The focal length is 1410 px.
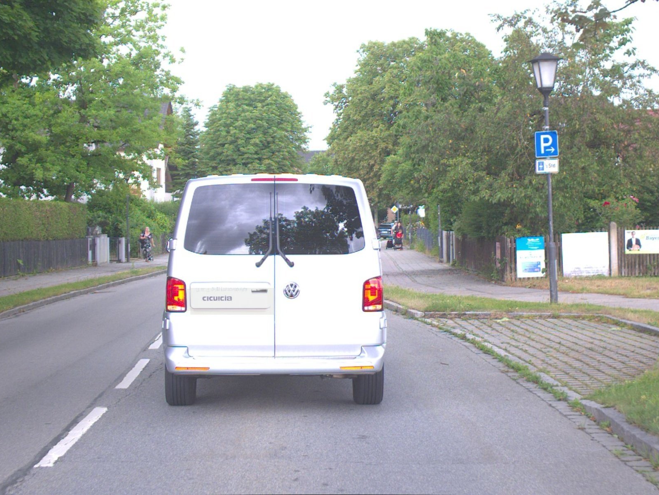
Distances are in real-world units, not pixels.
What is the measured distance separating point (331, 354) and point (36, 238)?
3368 centimetres

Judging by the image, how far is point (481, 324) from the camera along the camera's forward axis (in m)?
21.6

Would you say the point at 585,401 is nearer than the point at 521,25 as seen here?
Yes

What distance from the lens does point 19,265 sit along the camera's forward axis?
41035 millimetres

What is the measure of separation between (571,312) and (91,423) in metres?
12.3

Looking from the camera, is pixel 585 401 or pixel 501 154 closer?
pixel 585 401

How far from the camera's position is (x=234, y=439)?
10311 millimetres

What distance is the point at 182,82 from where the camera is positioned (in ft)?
173

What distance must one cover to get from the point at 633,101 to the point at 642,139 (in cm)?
121

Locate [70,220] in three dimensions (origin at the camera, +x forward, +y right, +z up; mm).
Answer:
(47208, -8669, 885)

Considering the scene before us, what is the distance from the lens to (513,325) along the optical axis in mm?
21139

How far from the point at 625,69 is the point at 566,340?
14.4 m

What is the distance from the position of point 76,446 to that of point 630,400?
14.5 feet

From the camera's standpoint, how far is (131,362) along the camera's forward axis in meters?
16.3

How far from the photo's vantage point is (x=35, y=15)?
20.1 meters

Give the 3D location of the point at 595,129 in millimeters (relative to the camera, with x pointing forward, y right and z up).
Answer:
(29100, 5485, 2411)

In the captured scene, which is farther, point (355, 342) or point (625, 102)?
point (625, 102)

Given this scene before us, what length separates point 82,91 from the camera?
5525 cm

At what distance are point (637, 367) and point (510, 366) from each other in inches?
59.5

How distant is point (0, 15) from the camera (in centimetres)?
1947

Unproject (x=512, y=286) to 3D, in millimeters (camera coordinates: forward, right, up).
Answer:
(30183, 3902, -821)

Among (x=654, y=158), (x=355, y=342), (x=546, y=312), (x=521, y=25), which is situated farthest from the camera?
(x=654, y=158)

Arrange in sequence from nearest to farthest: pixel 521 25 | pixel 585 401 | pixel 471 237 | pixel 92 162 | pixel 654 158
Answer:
pixel 585 401, pixel 521 25, pixel 654 158, pixel 471 237, pixel 92 162
